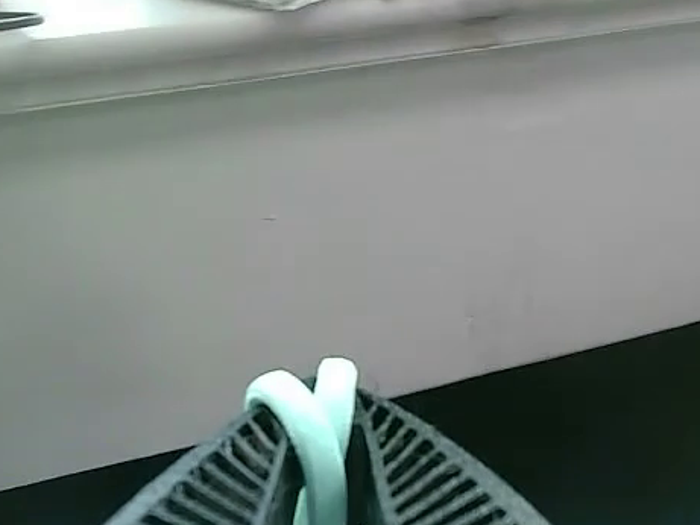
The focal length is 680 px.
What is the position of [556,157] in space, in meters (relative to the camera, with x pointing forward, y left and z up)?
(0.379, -0.115, 0.059)

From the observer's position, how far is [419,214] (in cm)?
37.1

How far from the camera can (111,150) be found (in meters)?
0.300

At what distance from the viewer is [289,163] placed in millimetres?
329

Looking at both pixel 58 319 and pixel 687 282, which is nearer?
pixel 58 319

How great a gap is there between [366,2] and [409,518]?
0.251 metres

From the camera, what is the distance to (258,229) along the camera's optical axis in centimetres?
34.5

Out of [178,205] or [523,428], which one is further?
[523,428]

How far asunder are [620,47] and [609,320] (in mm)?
204

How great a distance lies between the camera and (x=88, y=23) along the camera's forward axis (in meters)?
0.285

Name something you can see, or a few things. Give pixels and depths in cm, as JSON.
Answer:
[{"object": "ledge", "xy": [339, 18], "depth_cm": 29.1}, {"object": "white wall", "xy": [339, 201], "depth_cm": 35.0}]

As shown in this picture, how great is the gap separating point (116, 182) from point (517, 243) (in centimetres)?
22.6

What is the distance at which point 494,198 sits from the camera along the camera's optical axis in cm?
38.1

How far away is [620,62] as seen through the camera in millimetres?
355

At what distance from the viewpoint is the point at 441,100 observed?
13.21 inches

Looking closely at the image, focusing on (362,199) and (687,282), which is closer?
(362,199)

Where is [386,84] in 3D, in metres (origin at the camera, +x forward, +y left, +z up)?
(0.322, -0.017, 0.083)

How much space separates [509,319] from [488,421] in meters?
0.084
